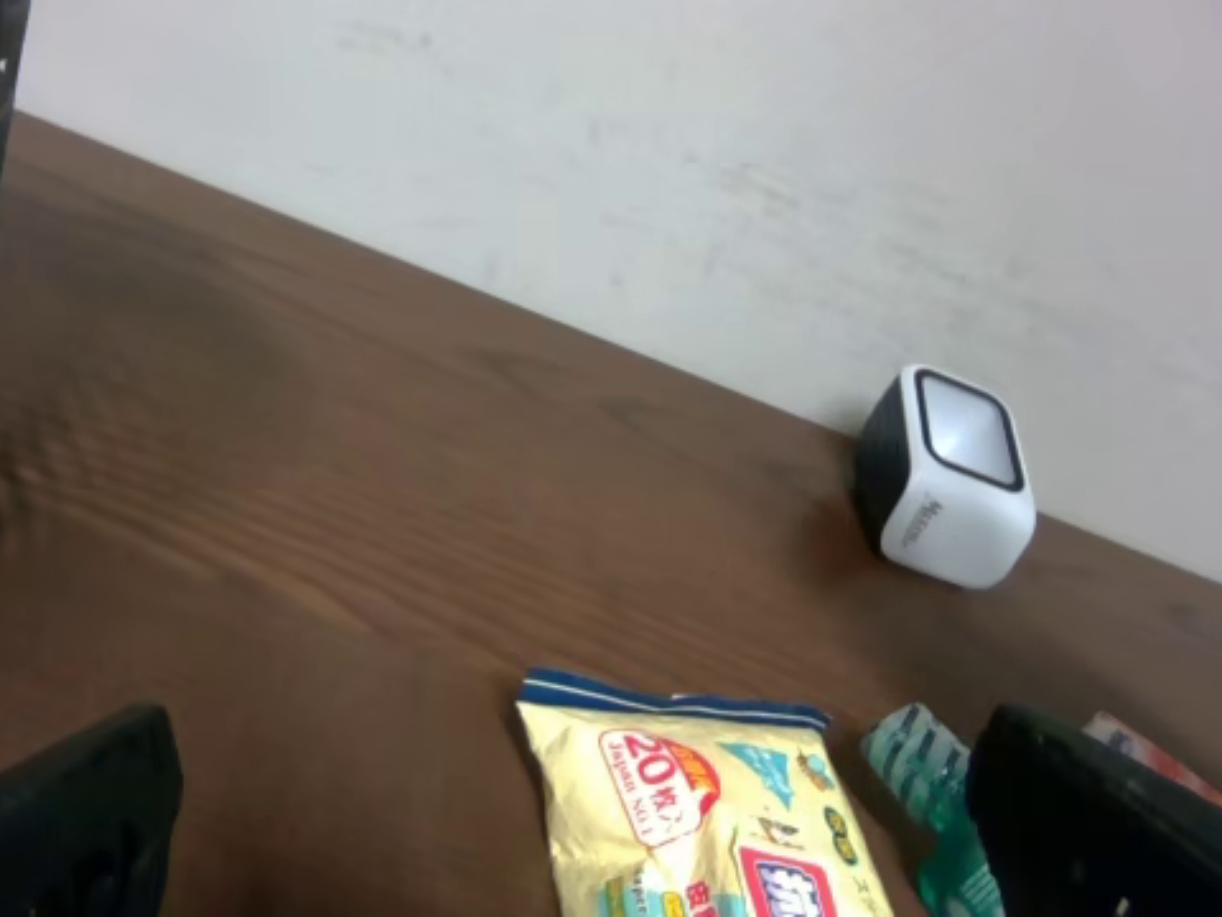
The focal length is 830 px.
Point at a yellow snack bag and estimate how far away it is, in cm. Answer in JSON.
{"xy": [701, 826], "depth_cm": 25.5}
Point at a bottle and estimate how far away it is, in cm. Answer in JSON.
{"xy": [917, 755], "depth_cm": 32.7}
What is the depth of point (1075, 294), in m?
0.574
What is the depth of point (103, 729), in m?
0.085
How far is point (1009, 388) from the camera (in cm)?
61.1
